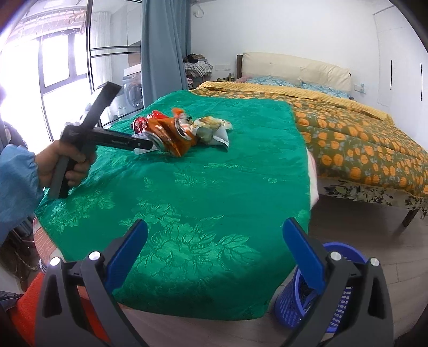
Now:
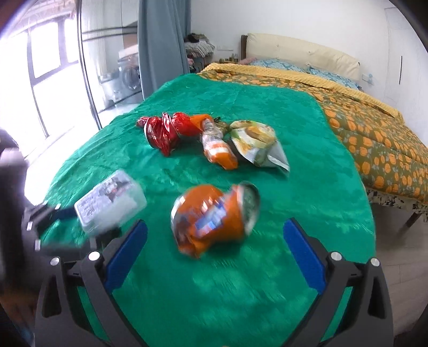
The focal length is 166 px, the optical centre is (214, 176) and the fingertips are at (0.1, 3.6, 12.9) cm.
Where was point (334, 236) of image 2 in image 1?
[256, 183]
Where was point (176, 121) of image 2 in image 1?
[153, 118]
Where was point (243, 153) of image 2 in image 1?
[192, 131]
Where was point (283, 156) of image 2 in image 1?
[226, 136]
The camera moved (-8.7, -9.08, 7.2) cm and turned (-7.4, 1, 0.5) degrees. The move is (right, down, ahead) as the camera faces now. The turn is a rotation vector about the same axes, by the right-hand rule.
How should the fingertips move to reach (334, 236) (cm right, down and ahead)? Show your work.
Same point in image 1: (256, 183)
Lens distortion: too large to triangulate
Depth ≈ 14.9 cm
Right of the camera ≈ 14.4 cm
Down from the camera ≈ 7.2 cm
From the fingertips = (right, down, depth) - fingertips = (14.4, 7.2, 14.9) - (0.1, 3.6, 12.9) = (14.3, 3.6, 2.0) cm
Would closing now pinch that exact spot? no
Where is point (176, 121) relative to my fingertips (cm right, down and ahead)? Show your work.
Same point in image 1: (153, 118)
Lens distortion: too large to triangulate
Depth ≈ 25.7 cm
Right of the camera ≈ -6.3 cm
Down from the camera ≈ -9.1 cm
From the fingertips = (right, down, depth) - fingertips = (-6.3, -9.1, 25.7) - (0.1, 3.6, 12.9) = (-6.4, -12.7, 12.8) cm
Would closing now pinch that exact spot? no
